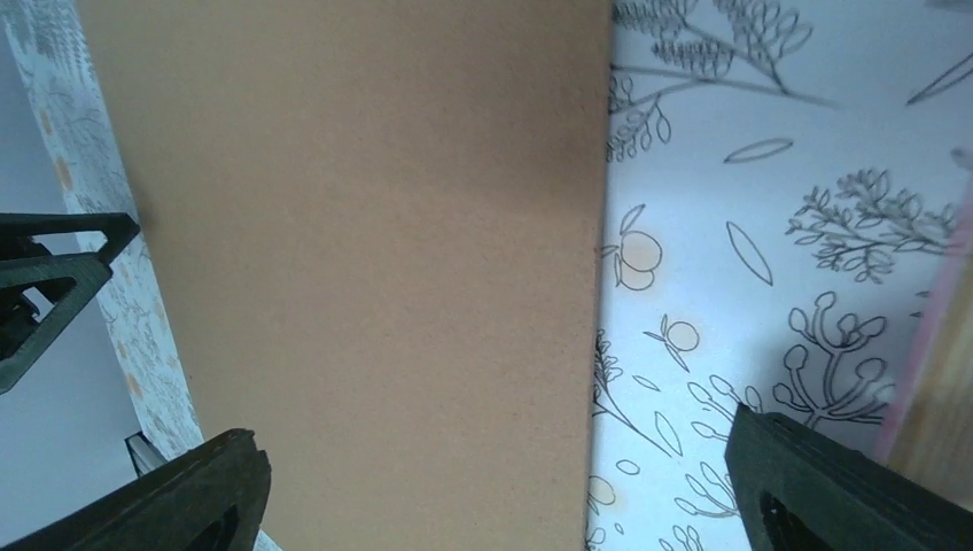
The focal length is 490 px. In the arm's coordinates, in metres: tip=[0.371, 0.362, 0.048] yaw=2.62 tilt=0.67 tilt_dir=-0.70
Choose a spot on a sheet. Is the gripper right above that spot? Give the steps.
Sheet: pixel (792, 115)
Where the gripper would land: (595, 375)
Error right in the image ≈ 0.034 m
Error up in the image ≈ 0.061 m
Image right, in the arm's axes = (cos(yaw), sin(yaw)) = (cos(2.62), sin(2.62)) = (-0.867, 0.498)
Image up, in the arm's axes = (-sin(yaw), cos(yaw)) = (-0.498, -0.867)
Move = error right × image right + error up × image up = 0.034 × (-0.867, 0.498) + 0.061 × (-0.498, -0.867) = (-0.060, -0.036) m
New position = tip + move = (0.371, 0.362) + (-0.060, -0.036) = (0.311, 0.326) m
Distance to move = √((-0.060)² + (-0.036)²) = 0.070 m
Lined up (within 0.02 m)? 0.070 ≥ 0.02, so no
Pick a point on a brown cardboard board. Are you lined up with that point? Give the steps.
Brown cardboard board: pixel (363, 138)
Where the gripper would land: (595, 375)
Error right in the image ≈ -0.082 m
Error up in the image ≈ 0.056 m
Image right, in the arm's axes = (cos(yaw), sin(yaw)) = (cos(2.62), sin(2.62)) = (-0.867, 0.498)
Image up, in the arm's axes = (-sin(yaw), cos(yaw)) = (-0.498, -0.867)
Move = error right × image right + error up × image up = -0.082 × (-0.867, 0.498) + 0.056 × (-0.498, -0.867) = (0.043, -0.089) m
New position = tip + move = (0.371, 0.362) + (0.043, -0.089) = (0.414, 0.273) m
Distance to move = √(0.043² + (-0.089)²) = 0.099 m
Lined up (within 0.02 m)? 0.099 ≥ 0.02, so no
